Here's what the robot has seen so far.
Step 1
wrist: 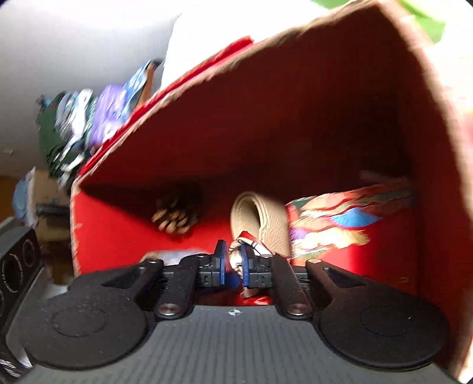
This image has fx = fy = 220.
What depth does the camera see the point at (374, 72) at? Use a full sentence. From the lens, the point at (374, 72) is about 2.8 in away.
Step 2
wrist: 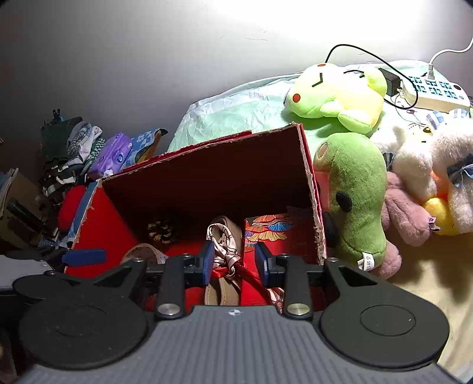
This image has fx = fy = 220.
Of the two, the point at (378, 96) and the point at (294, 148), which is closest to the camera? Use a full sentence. Looking at the point at (378, 96) and the point at (294, 148), what sits nearer the lens is the point at (294, 148).
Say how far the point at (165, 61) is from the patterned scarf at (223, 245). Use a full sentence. distance from the point at (165, 61) to the patterned scarf at (223, 245) is roughly 22.9 in
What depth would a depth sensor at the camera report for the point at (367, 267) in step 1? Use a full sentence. The point at (367, 267) in step 1 has a depth from the camera of 4.2 in.
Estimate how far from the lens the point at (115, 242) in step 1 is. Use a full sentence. The point at (115, 242) in step 1 is at a depth of 9.3 in.
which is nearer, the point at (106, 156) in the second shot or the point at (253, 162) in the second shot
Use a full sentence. The nearer to the camera, of the point at (106, 156) in the second shot and the point at (253, 162) in the second shot, is the point at (253, 162) in the second shot.
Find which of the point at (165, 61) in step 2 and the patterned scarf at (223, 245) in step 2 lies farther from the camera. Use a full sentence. Between the point at (165, 61) in step 2 and the patterned scarf at (223, 245) in step 2, the more distant from the lens is the point at (165, 61) in step 2.
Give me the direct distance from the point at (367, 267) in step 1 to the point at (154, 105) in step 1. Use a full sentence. The distance separating the point at (367, 267) in step 1 and the point at (154, 105) in step 1 is roughly 5.9 in.
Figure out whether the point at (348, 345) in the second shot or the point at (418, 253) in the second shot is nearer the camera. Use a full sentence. Of the point at (418, 253) in the second shot and the point at (348, 345) in the second shot, nearest the camera position is the point at (348, 345) in the second shot.
